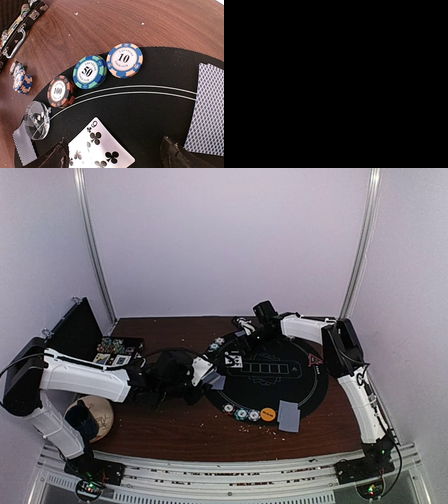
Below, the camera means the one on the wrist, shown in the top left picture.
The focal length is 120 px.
Looking at pixel [203, 104] and pixel [25, 60], the one further back is pixel [25, 60].
The distance from the camera to pixel [21, 76] is 17 centimeters.
In camera coordinates, pixel [75, 10] has a depth of 20 centimeters.
The distance between the lens and pixel [62, 57] is 17 centimeters.
Of pixel [176, 135] and pixel [55, 20], nearest the camera position is pixel [176, 135].
Taking depth into account, pixel [62, 57] and pixel [203, 104] are 19 centimeters apart.
